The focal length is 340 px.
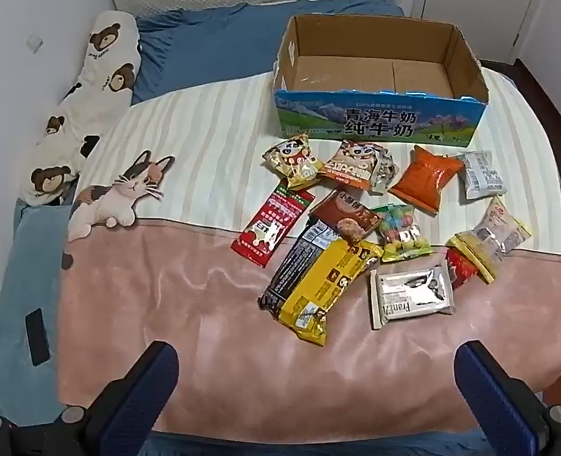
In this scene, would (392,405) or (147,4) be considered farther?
(147,4)

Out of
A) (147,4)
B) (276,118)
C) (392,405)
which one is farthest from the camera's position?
(147,4)

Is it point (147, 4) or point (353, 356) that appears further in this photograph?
point (147, 4)

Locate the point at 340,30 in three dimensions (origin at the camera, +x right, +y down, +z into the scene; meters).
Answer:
(0.115, -0.418, 0.612)

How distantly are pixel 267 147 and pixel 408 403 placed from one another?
1.578 ft

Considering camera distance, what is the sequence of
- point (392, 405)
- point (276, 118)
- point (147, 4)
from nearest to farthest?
point (392, 405)
point (276, 118)
point (147, 4)

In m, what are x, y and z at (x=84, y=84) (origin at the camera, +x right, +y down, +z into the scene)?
(-0.819, -0.593, 1.123)

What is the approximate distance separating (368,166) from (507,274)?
0.285 meters

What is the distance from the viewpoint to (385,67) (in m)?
0.646

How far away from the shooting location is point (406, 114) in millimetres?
493

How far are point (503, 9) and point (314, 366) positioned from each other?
91.90 inches

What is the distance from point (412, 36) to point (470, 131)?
26.4 centimetres

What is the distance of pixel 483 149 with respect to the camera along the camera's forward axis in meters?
0.526

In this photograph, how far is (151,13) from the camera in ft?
4.716

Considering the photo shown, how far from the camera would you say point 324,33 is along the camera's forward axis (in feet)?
2.042

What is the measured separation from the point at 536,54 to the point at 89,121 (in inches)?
102.95

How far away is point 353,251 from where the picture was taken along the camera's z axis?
488 millimetres

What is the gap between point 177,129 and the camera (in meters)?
0.617

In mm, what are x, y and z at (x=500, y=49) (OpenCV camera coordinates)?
(1506, -1305, 1753)

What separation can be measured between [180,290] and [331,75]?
1.676ft

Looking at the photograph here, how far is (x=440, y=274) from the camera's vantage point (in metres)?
0.442

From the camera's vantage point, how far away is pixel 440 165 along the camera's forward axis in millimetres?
487
